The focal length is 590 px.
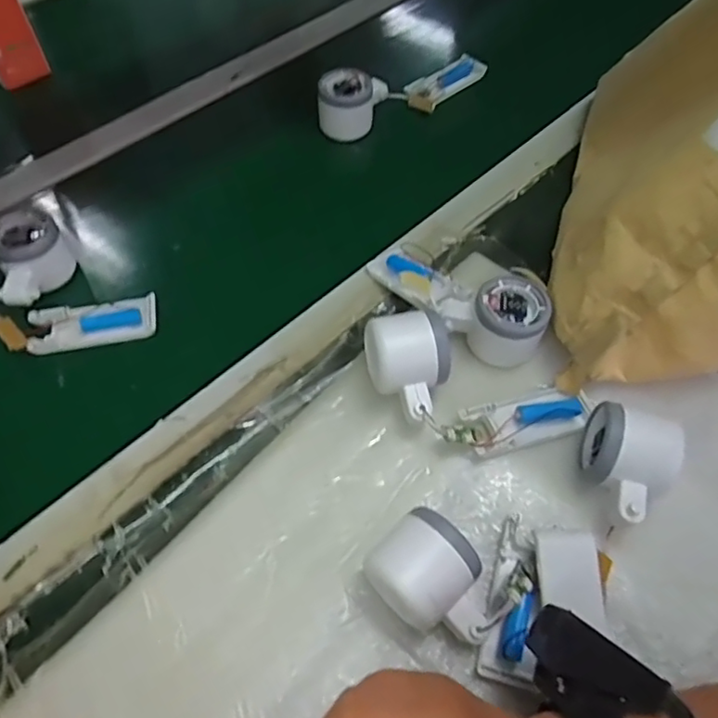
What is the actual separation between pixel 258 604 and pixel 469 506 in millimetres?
160

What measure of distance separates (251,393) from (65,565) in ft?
0.571

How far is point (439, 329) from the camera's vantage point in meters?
0.429

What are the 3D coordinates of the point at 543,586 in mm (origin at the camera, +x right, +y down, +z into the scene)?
(117, 144, 377)

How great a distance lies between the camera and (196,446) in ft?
1.471

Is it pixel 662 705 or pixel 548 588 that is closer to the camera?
pixel 662 705

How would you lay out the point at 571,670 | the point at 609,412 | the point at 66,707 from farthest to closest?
the point at 609,412, the point at 66,707, the point at 571,670

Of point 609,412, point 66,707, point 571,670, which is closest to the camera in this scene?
point 571,670

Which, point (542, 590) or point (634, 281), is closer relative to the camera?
point (542, 590)

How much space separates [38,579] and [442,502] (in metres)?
0.279

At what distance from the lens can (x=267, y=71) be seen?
2.292 feet

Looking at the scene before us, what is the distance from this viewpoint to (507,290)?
471 mm

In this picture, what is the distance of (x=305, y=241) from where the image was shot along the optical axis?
725 millimetres

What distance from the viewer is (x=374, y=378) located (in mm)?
455

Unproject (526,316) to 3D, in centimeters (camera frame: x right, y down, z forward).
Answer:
(13.0, -3.3, 46.1)

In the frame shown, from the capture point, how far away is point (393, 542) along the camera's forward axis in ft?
1.220

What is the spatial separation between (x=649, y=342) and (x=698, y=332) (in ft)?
0.118

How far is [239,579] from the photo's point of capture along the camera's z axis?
0.400m

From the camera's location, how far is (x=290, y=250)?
0.734 metres

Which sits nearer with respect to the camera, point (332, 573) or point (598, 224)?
point (332, 573)

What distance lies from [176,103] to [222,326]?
269mm

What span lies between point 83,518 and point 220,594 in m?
0.114

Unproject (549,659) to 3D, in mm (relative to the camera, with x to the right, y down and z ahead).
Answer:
(99, 155, 307)
